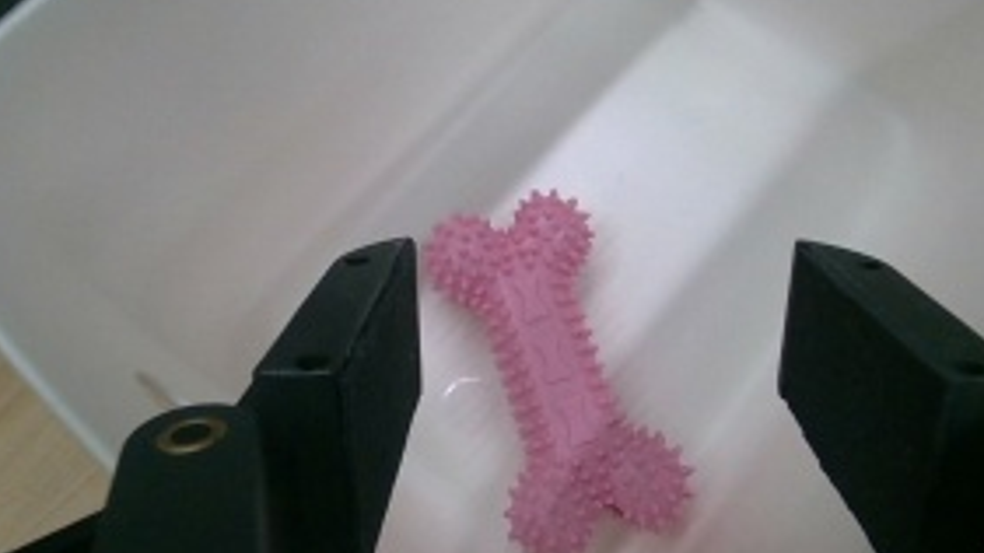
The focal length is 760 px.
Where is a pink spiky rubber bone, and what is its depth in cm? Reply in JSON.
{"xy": [558, 369], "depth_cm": 23.4}
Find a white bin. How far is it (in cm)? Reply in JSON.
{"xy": [222, 82], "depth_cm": 20.3}
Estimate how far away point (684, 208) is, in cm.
28.4
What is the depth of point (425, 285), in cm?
27.2
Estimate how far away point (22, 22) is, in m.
0.15
